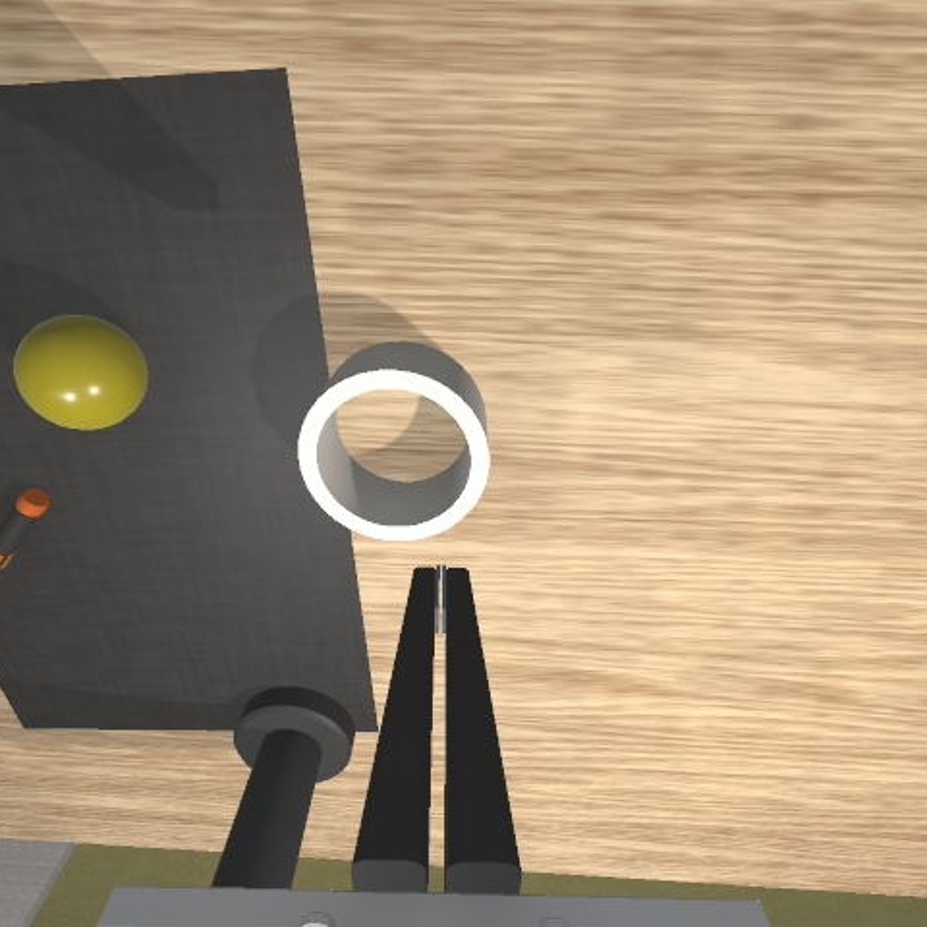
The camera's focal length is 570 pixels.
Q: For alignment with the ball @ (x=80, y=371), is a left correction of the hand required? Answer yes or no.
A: Yes.
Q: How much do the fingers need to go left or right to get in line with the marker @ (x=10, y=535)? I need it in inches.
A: About 10.5 inches to the left.
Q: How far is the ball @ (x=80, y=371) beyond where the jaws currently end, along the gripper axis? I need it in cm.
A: 11.1 centimeters more.
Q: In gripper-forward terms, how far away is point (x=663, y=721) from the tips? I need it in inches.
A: About 6.1 inches, forward only.
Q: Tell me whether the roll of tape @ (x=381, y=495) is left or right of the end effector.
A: Left, I think.
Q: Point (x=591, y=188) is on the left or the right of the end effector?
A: That's right.
